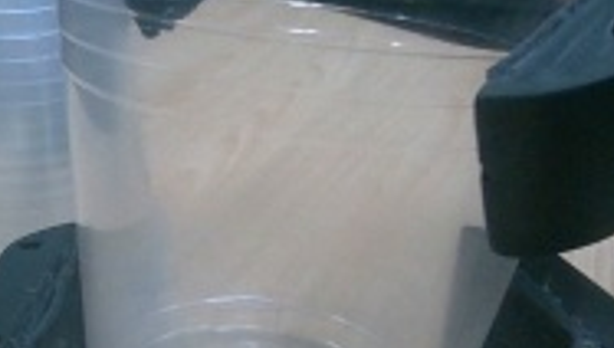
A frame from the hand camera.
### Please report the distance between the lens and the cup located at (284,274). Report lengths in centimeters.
The depth is 8.2 cm.

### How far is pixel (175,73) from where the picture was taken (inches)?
Roughly 2.9 in from the viewpoint.

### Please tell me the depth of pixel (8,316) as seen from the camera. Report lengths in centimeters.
Roughly 7.6 cm.

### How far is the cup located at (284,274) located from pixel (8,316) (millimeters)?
Close to 32 mm.

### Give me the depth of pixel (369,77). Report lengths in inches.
Its depth is about 2.8 in.

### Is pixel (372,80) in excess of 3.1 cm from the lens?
yes

